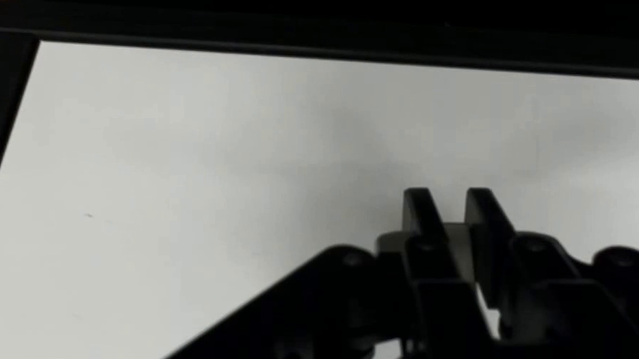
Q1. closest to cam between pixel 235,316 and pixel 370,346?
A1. Pixel 235,316.

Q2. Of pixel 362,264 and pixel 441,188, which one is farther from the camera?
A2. Pixel 441,188.

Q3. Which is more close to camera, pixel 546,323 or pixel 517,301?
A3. Pixel 546,323.

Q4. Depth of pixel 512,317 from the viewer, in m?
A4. 0.125 m.

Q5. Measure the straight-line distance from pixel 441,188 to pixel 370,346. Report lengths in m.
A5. 0.102 m.

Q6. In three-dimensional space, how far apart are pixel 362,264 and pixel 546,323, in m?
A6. 0.040 m.

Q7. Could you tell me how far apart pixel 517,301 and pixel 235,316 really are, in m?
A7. 0.065 m.

